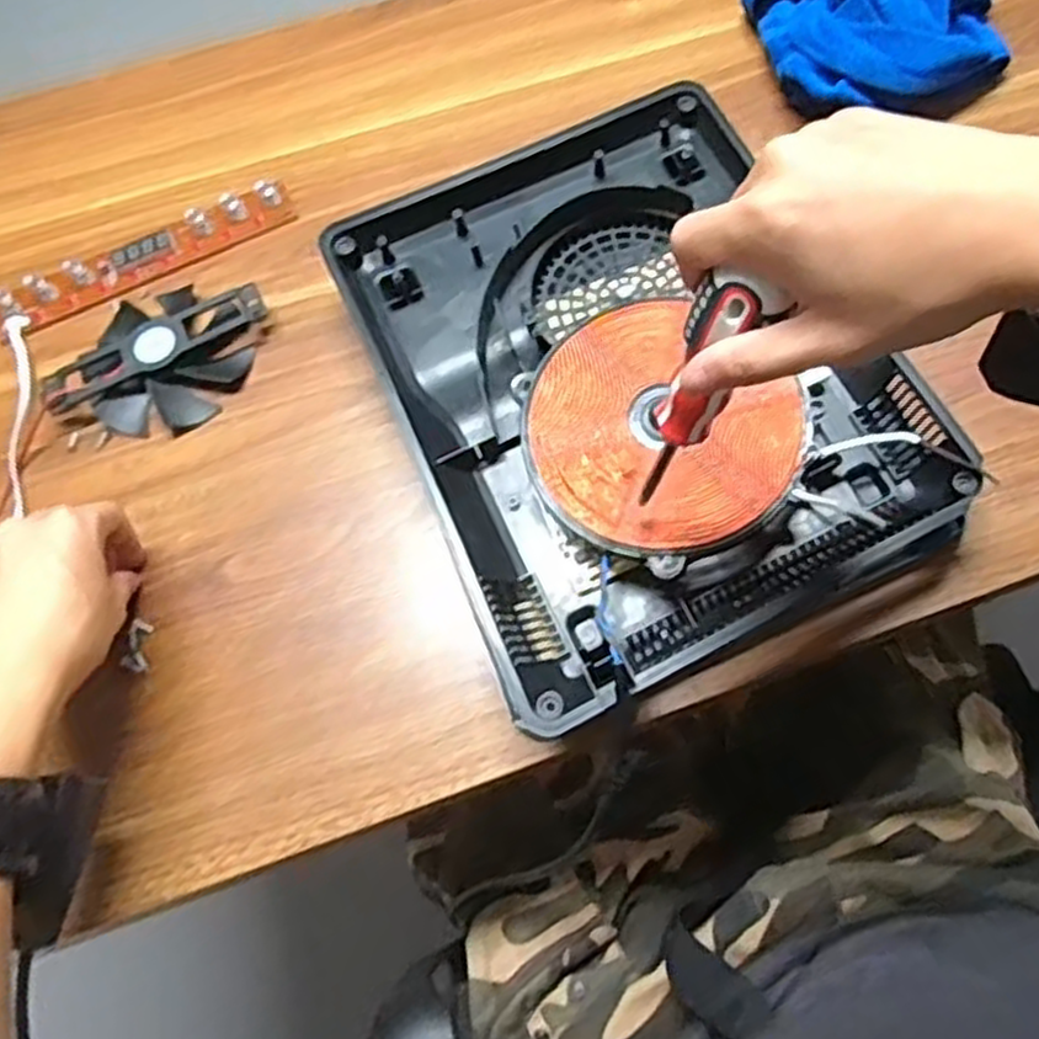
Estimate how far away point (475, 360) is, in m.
0.521
